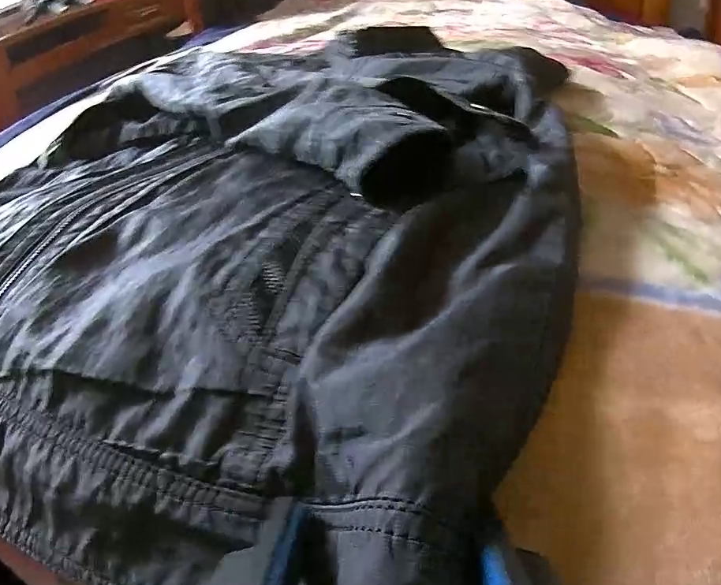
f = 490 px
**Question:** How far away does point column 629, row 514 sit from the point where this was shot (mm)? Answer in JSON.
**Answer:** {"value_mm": 98}

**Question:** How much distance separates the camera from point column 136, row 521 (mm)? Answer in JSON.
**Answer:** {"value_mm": 112}

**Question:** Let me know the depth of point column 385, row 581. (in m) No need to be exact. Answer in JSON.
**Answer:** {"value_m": 0.08}

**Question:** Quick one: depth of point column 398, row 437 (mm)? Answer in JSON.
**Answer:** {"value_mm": 105}

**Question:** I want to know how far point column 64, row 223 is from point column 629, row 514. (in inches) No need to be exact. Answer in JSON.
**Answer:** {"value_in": 10}

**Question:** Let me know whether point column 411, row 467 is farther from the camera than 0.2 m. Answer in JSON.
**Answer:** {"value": false}

